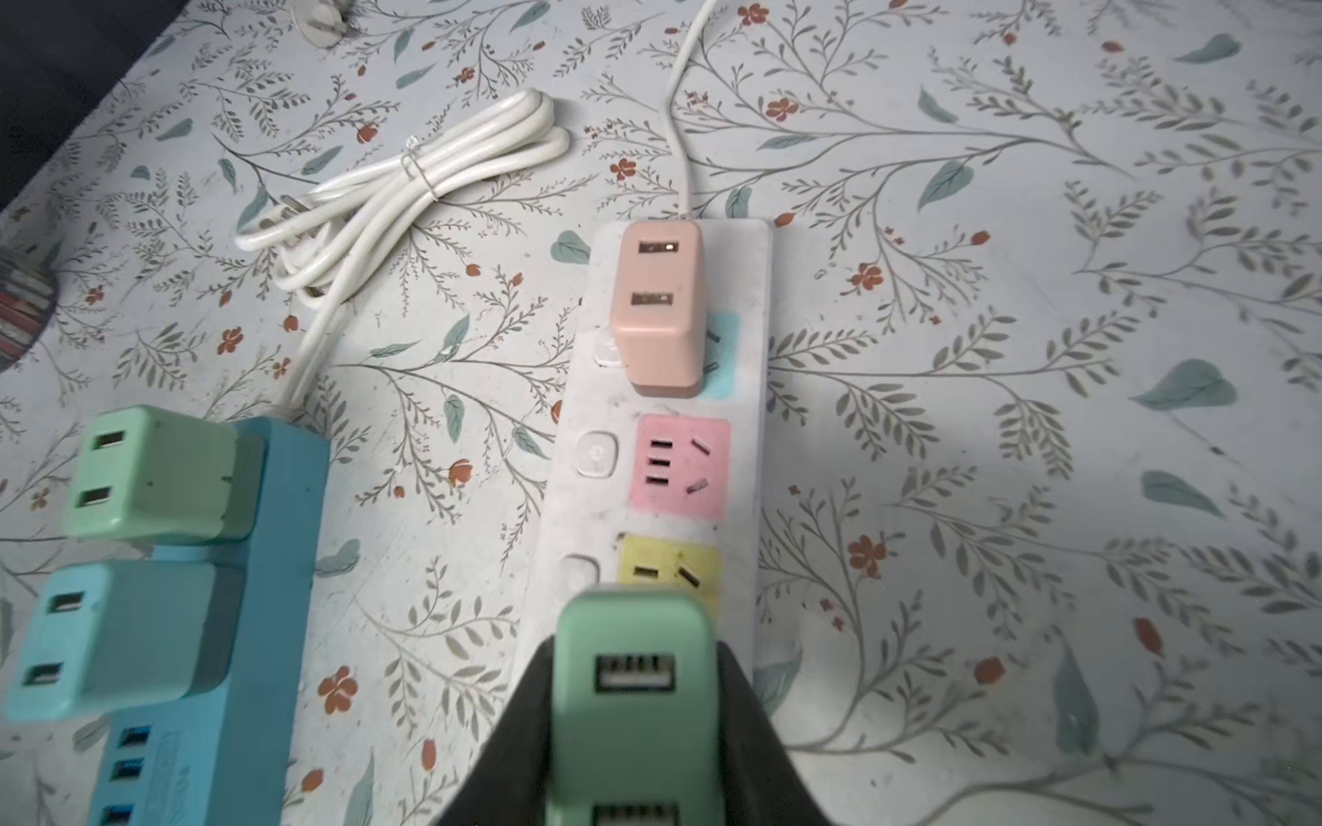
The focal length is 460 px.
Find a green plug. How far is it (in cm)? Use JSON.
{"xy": [634, 701], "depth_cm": 7.0}
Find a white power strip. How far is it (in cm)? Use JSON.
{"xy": [572, 515], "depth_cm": 16.7}
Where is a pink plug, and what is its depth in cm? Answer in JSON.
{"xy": [655, 307], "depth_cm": 13.6}
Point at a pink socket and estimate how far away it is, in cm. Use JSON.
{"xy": [680, 462], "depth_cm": 16.6}
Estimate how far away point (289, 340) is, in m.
0.260
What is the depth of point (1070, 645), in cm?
15.3
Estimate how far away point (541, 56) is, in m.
0.302
